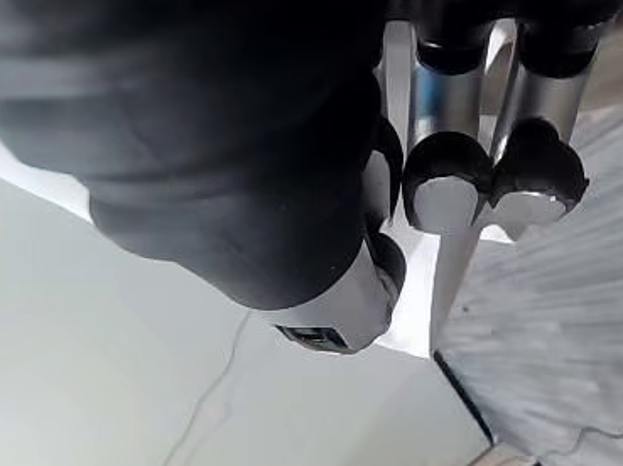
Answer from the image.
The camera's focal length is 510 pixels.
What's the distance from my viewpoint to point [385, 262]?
Close to 10.0 centimeters.
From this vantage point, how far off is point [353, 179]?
Estimated at 7.1 centimeters.
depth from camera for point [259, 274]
7.5 centimeters from the camera.
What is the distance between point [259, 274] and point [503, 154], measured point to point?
Straight line: 7.2 centimeters.
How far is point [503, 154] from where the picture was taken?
Around 11.8 centimeters.
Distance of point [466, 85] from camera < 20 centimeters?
Yes.
